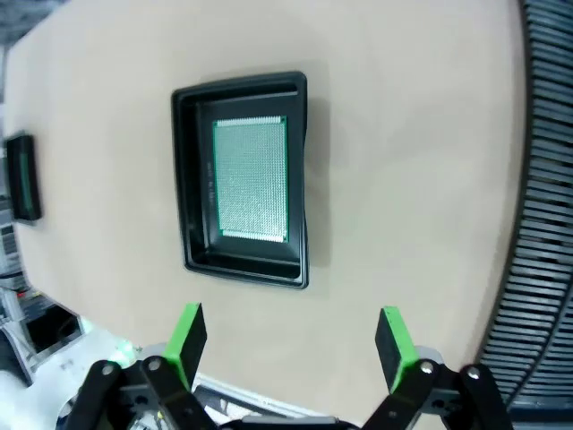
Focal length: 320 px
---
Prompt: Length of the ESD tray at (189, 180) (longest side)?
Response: Roughly 18.9 cm.

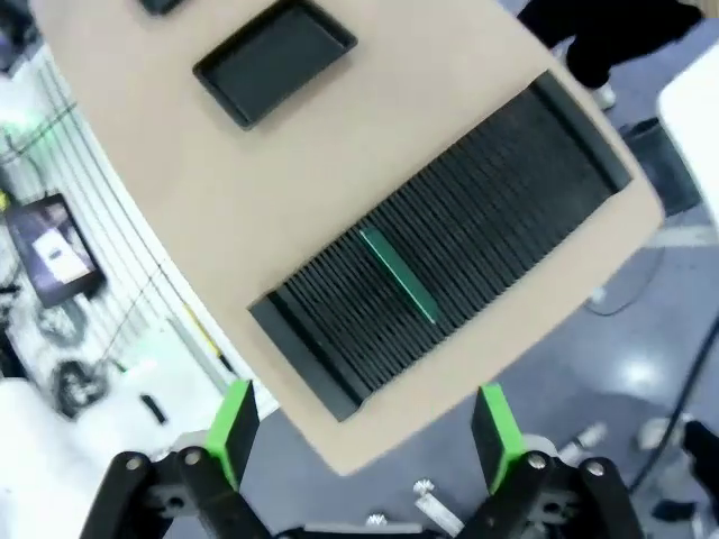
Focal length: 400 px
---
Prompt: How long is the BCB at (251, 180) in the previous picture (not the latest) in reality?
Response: Roughly 12.1 cm.

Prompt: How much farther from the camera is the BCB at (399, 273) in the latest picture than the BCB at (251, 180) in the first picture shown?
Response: 13.7 cm.

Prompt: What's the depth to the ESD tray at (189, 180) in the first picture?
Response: Roughly 31.5 cm.

